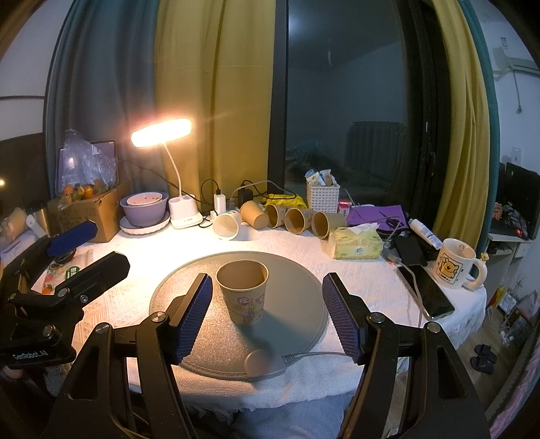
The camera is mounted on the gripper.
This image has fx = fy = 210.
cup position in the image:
(x=243, y=292)
